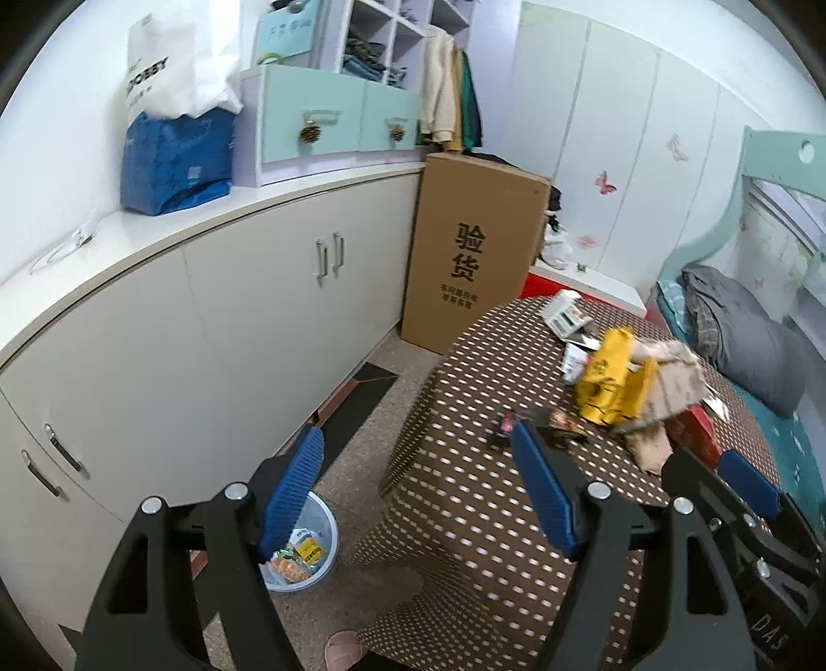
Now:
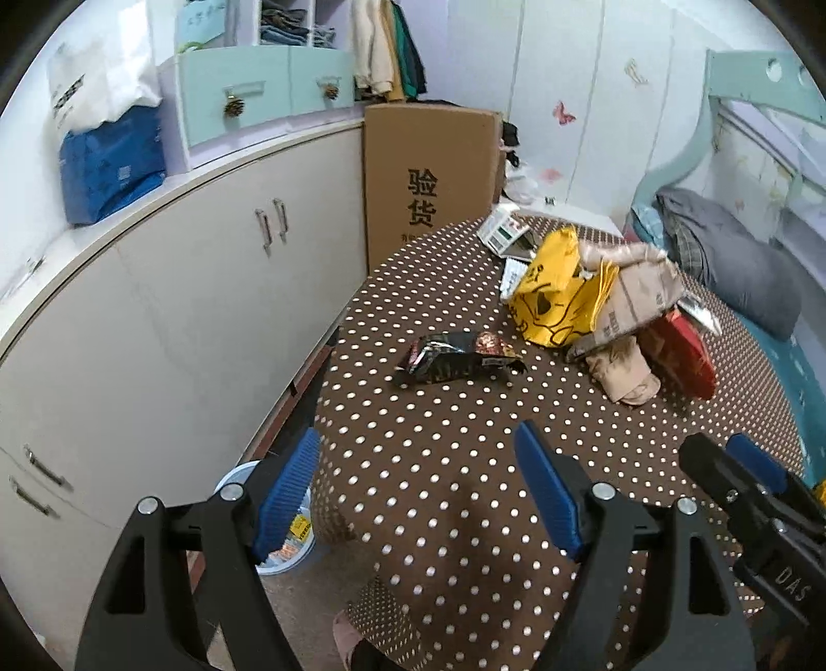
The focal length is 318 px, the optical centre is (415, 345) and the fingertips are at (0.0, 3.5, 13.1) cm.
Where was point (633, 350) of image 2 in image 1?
[661, 432]
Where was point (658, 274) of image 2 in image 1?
[689, 375]
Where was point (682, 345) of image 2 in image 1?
[698, 430]
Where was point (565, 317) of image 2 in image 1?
[613, 401]
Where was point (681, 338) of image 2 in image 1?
[698, 426]
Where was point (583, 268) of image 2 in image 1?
[629, 360]
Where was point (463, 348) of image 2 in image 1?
[539, 421]
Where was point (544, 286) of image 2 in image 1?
[608, 380]
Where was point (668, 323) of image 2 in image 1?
[691, 415]
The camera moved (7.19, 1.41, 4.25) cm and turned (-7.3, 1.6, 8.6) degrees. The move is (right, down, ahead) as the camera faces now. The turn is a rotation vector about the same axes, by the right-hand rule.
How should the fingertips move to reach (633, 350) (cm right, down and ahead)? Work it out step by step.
Match in image 1: (661, 432)
Lens distortion: too large to triangulate
Depth ≈ 20.7 cm
Right of the camera ≈ 17.2 cm
Down from the camera ≈ 0.4 cm
From the fingertips = (right, down, depth) - fingertips = (17.2, 0.4, 20.7) - (0.0, 3.5, 13.1) = (17.2, -3.1, 7.6) cm
Between the fingers? no
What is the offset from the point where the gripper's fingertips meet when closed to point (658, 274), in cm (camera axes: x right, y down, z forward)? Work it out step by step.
Match in image 1: (689, 375)
Lens distortion: too large to triangulate
Depth ≈ 17.4 cm
Right of the camera ≈ 17.4 cm
Down from the camera ≈ -5.0 cm
From the fingertips = (right, down, depth) - fingertips = (17.4, -5.0, 17.4) - (0.0, 3.5, 13.1) = (17.4, -8.5, 4.3) cm
Between the fingers? no
